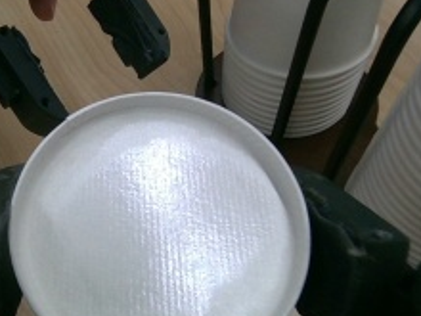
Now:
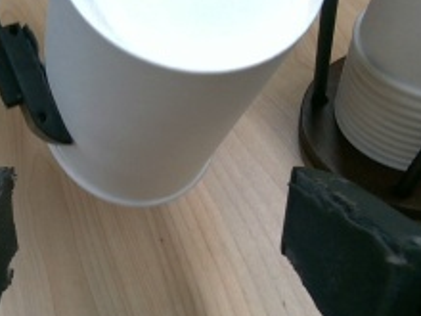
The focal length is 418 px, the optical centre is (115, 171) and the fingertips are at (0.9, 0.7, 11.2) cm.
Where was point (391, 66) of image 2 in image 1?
[253, 54]
